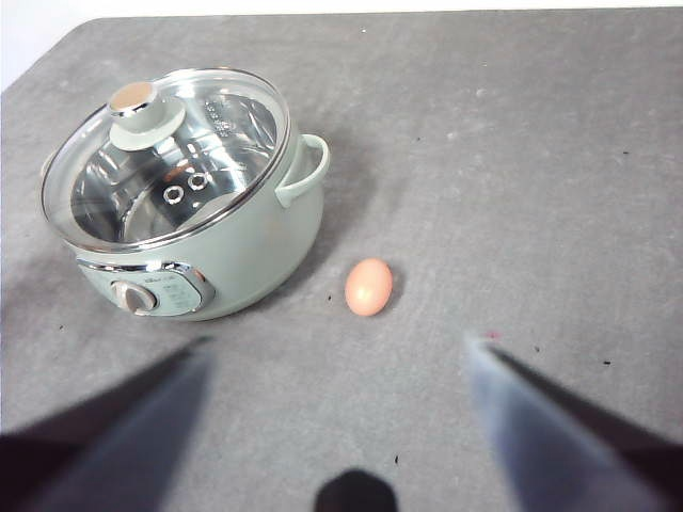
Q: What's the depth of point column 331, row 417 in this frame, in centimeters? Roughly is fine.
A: 40 centimeters
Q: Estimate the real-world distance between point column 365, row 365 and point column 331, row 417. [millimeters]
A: 53 millimeters
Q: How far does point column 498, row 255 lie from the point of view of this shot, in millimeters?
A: 462 millimeters
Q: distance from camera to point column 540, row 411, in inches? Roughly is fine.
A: 4 inches
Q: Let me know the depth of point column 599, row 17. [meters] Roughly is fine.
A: 0.64 meters
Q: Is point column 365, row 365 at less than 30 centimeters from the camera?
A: no
